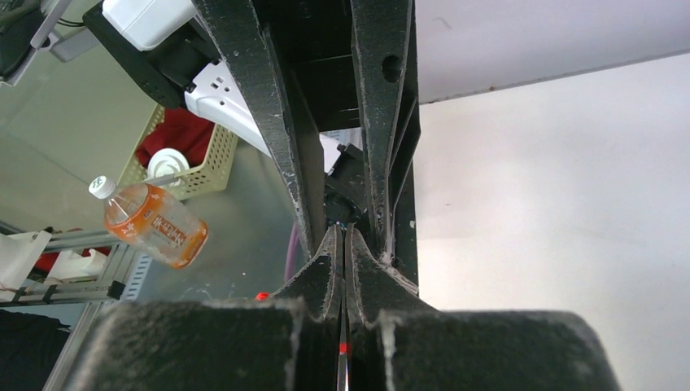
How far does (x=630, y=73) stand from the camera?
0.564m

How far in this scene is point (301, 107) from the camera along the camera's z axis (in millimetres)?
155

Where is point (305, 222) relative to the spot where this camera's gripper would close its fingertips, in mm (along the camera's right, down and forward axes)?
(-17, -5, 1)

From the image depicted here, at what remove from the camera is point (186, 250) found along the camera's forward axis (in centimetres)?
59.9

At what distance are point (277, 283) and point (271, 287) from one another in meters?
0.010

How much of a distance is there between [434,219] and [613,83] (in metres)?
0.373

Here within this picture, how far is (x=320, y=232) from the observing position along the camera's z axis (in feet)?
0.528

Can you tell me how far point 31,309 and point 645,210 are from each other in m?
1.081

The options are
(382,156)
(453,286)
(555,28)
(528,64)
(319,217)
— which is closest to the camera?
(382,156)

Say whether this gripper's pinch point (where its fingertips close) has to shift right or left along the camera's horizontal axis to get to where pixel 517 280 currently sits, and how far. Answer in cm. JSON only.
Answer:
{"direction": "right", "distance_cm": 21.6}

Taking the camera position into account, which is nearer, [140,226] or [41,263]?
[140,226]

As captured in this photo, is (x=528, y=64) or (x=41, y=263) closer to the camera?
(x=528, y=64)

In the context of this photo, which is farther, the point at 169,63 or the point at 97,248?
the point at 97,248

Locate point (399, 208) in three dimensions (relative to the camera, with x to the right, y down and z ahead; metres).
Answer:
(0.082, 0.020, 0.562)

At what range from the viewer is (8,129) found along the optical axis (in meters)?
1.436

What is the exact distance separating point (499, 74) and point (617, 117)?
22.0 centimetres

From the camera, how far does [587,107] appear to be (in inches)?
21.81

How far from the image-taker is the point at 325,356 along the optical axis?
0.050 metres

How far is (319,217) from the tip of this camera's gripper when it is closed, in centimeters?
1.7

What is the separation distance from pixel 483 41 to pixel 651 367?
1.733ft

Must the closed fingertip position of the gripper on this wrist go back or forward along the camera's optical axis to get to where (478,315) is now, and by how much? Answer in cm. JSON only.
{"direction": "back", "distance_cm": 11.7}

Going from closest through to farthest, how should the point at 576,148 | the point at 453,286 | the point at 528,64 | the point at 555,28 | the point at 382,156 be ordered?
the point at 382,156
the point at 453,286
the point at 576,148
the point at 555,28
the point at 528,64

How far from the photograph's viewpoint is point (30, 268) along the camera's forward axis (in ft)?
2.348

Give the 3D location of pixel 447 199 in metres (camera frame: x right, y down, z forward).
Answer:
(0.154, 0.005, 0.541)

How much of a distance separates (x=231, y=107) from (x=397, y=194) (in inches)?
12.03

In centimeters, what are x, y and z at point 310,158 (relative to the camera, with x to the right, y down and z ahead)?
(-1.7, -1.7, 15.8)

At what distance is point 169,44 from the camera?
0.401 metres
